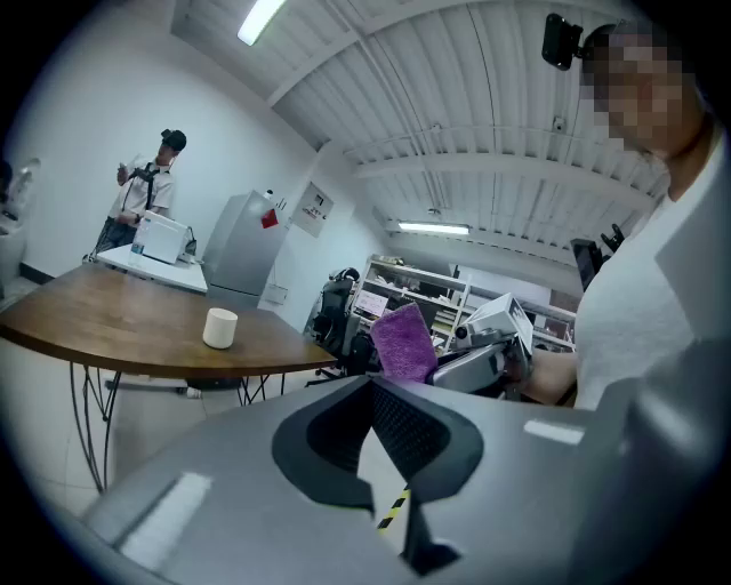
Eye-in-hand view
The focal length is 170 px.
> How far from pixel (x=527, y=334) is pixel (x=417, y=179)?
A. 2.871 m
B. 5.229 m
A
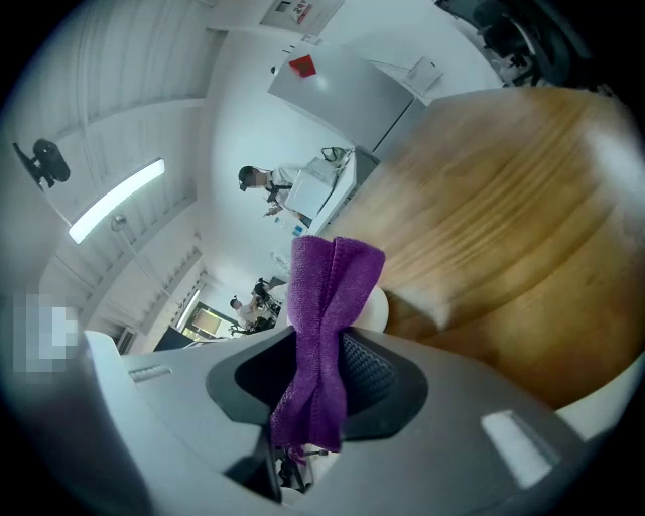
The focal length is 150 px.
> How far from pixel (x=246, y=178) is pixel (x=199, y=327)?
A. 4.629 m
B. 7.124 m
A
